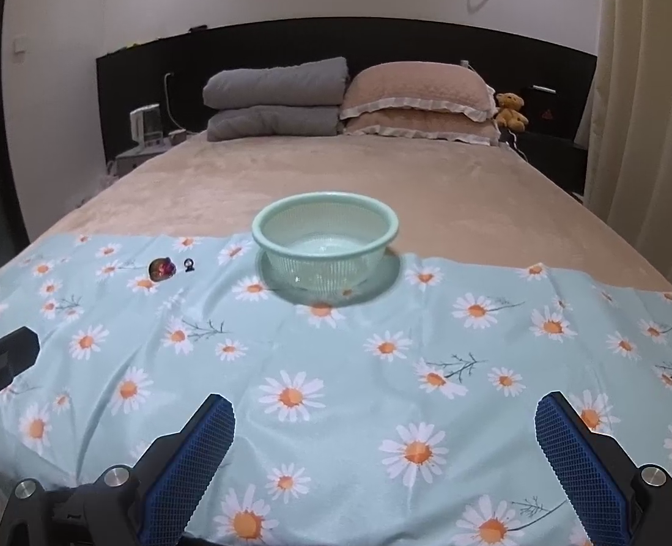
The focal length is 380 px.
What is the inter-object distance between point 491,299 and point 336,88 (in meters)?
1.303

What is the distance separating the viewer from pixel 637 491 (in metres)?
0.050

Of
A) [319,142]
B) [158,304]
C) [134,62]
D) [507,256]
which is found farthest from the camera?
[134,62]

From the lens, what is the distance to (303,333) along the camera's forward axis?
440mm

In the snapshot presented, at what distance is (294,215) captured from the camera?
0.612 metres

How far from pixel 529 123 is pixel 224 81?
155.4 cm

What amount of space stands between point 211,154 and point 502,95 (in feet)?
4.742

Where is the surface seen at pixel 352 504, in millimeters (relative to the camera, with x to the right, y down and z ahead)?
(9, 184, 259)

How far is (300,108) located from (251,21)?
2.569 ft

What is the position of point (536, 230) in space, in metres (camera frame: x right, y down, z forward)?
(0.409, -0.093, 0.692)

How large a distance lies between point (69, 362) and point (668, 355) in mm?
790

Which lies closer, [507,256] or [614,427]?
[614,427]

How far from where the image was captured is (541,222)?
72.7 centimetres

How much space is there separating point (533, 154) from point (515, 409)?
167.0cm

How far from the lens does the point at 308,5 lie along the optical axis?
64.78 inches

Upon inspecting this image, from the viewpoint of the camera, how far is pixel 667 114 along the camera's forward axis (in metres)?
0.911

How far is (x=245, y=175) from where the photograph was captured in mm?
1006

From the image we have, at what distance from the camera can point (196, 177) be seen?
1030mm

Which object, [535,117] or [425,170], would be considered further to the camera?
[535,117]

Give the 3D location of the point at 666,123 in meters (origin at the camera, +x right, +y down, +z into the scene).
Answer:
(1.227, -0.606, 0.929)

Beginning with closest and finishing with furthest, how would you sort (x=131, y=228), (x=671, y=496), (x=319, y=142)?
(x=671, y=496), (x=131, y=228), (x=319, y=142)

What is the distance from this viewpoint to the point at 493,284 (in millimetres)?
502
